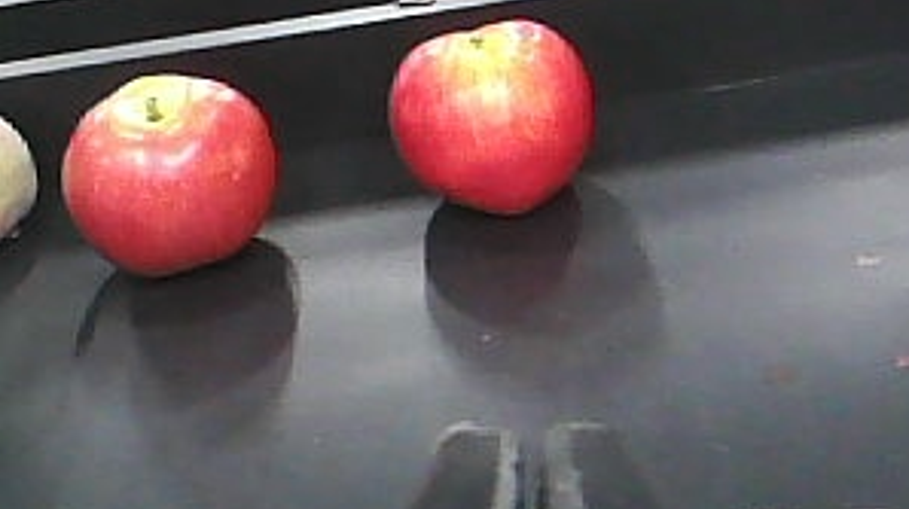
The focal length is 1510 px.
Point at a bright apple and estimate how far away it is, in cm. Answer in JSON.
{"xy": [172, 163], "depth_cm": 69.2}
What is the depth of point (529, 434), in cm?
58.3
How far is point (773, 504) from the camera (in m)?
0.523
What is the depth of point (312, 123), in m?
0.837
